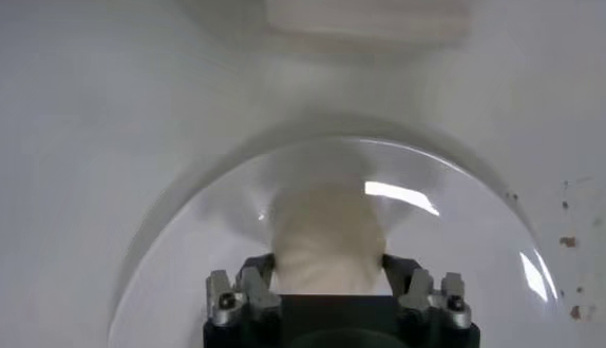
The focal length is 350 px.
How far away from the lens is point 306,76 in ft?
0.842

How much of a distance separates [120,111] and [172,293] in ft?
0.427

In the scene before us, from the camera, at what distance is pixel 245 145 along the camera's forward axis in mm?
251

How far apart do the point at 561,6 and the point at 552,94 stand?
7.3cm

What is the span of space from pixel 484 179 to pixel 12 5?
0.361 meters

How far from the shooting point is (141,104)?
0.249 meters

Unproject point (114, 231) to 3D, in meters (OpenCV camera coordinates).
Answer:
(-0.129, 0.040, 0.242)

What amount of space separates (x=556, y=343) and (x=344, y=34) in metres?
0.272

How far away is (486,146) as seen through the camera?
26.6 cm

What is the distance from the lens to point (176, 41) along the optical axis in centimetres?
25.3

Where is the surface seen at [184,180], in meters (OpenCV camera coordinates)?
(-0.083, 0.005, 0.247)

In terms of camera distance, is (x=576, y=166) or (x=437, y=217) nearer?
(x=437, y=217)

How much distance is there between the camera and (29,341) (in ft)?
0.768

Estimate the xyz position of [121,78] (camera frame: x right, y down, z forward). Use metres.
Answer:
(-0.127, -0.067, 0.249)

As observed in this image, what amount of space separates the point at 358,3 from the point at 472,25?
0.092 metres

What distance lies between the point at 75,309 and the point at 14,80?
162mm

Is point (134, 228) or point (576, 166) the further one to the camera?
point (576, 166)

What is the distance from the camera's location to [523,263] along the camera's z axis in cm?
23.9

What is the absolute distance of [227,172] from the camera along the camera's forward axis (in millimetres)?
223

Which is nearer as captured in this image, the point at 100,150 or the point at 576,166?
the point at 100,150

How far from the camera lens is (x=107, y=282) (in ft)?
0.784
